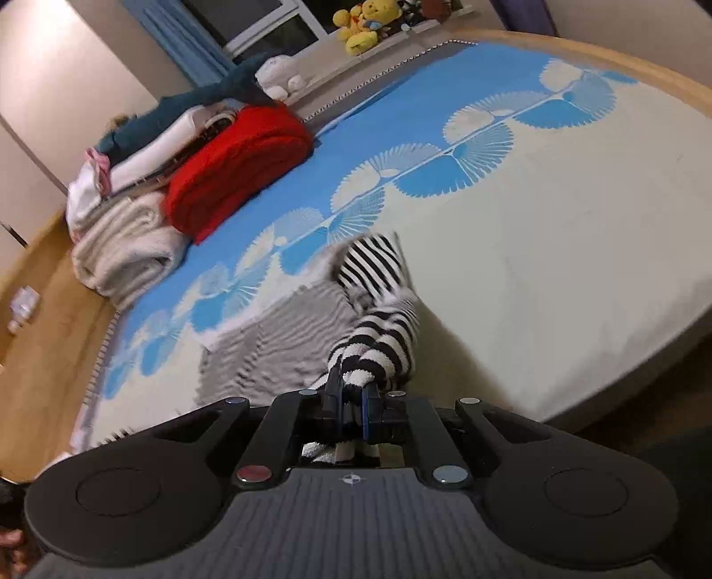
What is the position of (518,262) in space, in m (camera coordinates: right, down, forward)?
(0.209, -0.049, 0.390)

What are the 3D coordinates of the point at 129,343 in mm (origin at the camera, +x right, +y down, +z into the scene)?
(-869, 163, 1061)

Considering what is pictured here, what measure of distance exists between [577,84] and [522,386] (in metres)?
0.703

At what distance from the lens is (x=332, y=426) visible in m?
0.091

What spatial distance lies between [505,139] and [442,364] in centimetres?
46.6

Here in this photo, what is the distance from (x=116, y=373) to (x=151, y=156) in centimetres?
82.7

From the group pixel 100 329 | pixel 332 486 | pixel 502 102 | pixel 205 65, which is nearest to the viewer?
pixel 332 486

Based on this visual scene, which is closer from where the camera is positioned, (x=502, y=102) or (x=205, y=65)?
(x=502, y=102)

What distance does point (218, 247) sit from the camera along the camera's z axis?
3.382ft

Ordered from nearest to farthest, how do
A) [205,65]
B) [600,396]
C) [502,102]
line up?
[600,396]
[502,102]
[205,65]

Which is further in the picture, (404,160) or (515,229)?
(404,160)

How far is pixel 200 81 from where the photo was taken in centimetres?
156.6

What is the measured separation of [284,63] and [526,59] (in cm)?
109.7

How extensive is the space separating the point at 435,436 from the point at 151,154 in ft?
4.448

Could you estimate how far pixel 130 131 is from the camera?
1.013 meters

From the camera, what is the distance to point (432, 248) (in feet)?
1.613

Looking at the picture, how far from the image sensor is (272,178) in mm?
1077

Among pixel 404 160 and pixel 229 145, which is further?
pixel 229 145

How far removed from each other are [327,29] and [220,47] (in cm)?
74.1

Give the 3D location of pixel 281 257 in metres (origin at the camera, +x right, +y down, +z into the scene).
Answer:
(-0.171, -0.098, 0.744)

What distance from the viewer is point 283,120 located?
3.312ft

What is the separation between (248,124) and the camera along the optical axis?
3.248 ft

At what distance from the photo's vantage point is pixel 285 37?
5.619ft
